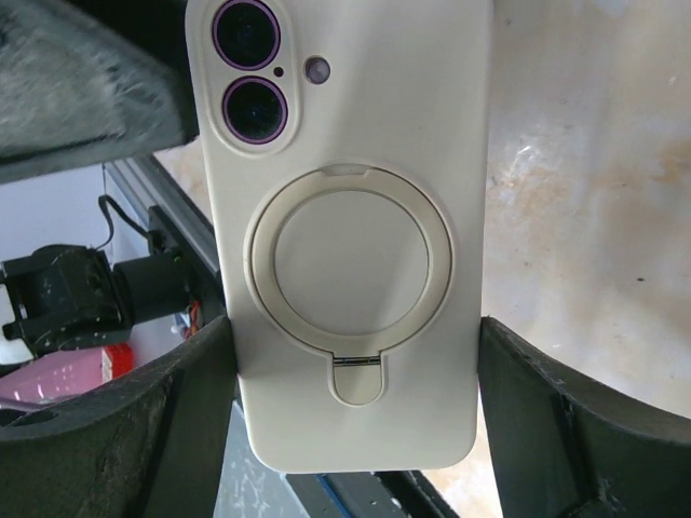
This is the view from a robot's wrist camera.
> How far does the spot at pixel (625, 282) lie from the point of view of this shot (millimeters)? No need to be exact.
It's about 149 mm away.
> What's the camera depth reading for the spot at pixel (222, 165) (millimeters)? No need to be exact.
I'd say 122 mm.
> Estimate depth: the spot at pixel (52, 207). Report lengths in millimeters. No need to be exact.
Somewhere near 676 mm.
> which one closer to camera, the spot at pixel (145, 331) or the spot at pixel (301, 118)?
The spot at pixel (301, 118) is closer.
